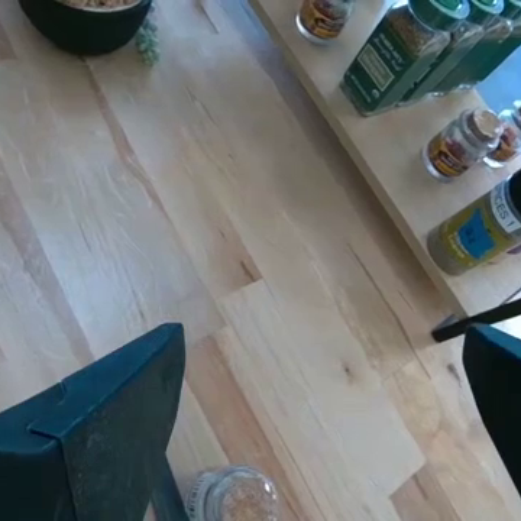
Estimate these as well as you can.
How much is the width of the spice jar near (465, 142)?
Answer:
Around 3.8 centimeters across.
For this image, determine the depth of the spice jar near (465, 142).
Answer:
37.8 centimeters from the camera.
